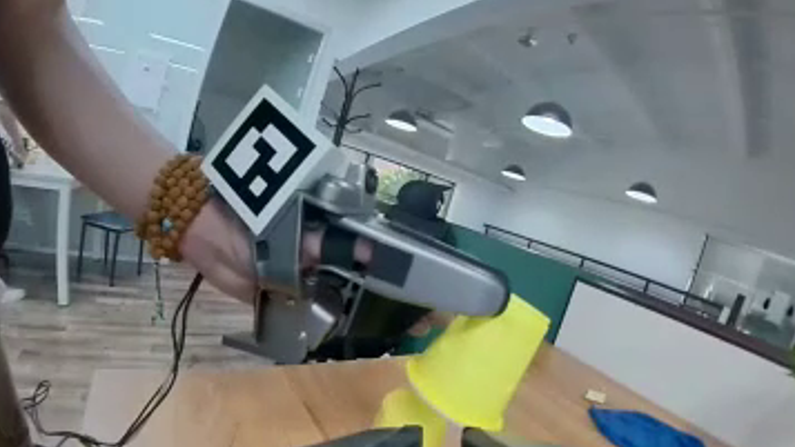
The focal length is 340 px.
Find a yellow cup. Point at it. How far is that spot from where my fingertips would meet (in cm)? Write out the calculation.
Where the fingertips would meet: pixel (419, 429), depth ≈ 10.7 cm
Yellow cup: pixel (468, 372), depth ≈ 17.4 cm
Ahead = object depth − fingertip depth = 17.4 − 10.7 = 6.7 cm
Right of the fingertips ≈ 2.2 cm
Down from the fingertips ≈ 0.1 cm
Total distance = √(ahead² + right² + down²) = √(6.7² + 2.2² + 0.1²) = 7.1 cm
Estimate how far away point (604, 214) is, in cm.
577.6
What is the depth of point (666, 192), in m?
4.943
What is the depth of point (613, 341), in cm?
81.5
